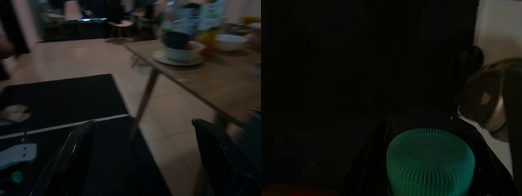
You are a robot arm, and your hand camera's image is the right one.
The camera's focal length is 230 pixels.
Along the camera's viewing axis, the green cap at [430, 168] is 6 cm out.
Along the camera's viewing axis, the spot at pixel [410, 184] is 6 cm out.
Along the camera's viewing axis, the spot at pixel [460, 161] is 7 cm out.
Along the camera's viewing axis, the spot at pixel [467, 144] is 7 cm out.
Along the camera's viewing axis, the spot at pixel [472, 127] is 9 cm out.
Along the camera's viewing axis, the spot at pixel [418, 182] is 6 cm out.
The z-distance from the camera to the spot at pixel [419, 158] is 7 cm.
